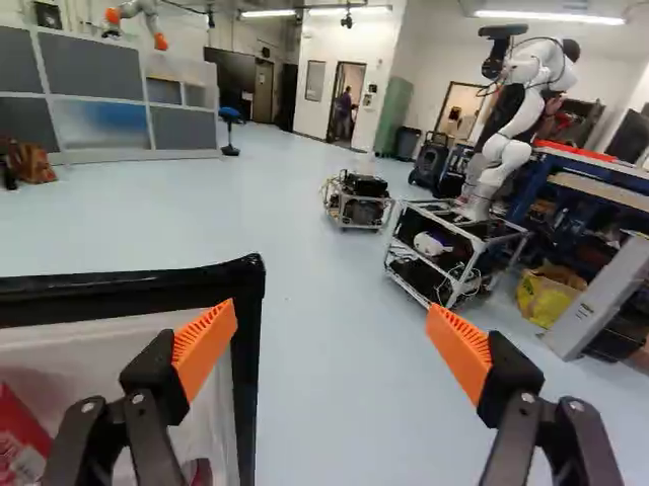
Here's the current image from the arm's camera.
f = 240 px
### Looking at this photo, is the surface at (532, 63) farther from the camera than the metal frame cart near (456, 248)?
No.

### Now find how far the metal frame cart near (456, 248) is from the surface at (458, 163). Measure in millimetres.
Straight line: 3606 millimetres.

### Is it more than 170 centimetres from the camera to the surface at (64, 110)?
Yes.

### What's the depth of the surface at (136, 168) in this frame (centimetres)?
Estimated at 271.5 centimetres.

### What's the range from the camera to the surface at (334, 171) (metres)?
Somewhere near 4.278 metres.

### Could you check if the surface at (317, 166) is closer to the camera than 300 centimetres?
No.

